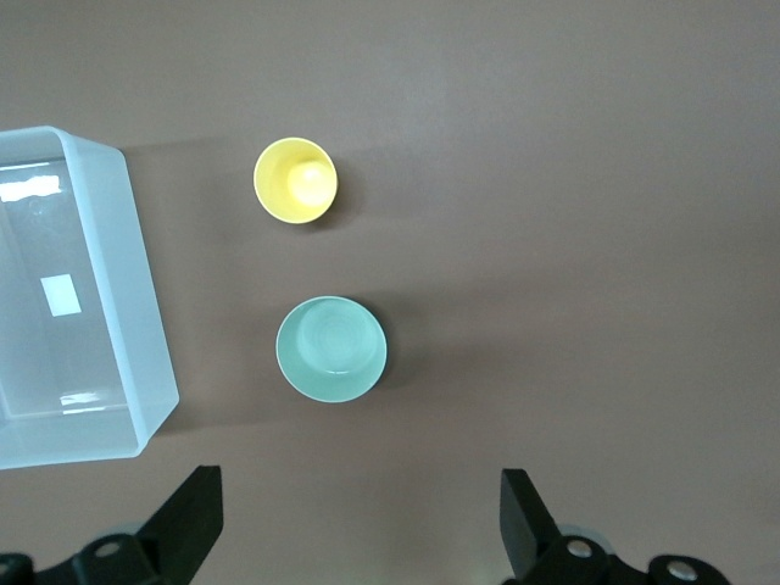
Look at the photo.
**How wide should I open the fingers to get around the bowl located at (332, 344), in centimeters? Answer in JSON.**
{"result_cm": 12.3}

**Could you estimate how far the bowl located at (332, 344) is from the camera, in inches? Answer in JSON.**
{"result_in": 21.8}

